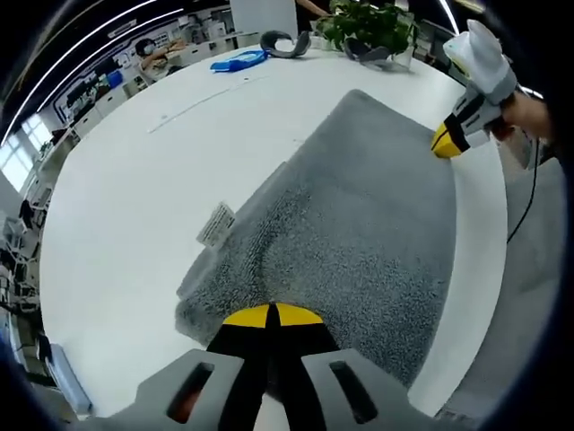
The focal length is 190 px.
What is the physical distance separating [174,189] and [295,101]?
0.734 feet

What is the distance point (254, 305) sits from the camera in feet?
0.359

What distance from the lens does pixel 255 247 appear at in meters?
0.131

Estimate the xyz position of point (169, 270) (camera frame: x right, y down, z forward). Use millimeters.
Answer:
(-97, 46, 142)

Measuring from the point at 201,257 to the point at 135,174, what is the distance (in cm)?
19.3

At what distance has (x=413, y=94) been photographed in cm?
30.8

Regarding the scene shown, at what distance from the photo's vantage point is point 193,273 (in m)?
0.131

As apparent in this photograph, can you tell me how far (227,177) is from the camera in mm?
188

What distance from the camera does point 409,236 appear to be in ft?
0.399

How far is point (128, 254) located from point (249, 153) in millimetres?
176

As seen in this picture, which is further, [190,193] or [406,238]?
[190,193]

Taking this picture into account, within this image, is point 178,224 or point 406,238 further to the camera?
point 178,224

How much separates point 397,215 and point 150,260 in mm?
222

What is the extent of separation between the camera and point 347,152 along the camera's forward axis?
0.167 meters

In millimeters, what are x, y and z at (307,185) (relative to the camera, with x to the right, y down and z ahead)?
(23, -27, 155)

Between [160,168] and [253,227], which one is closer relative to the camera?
[253,227]

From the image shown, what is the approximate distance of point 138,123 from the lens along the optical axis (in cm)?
31.7
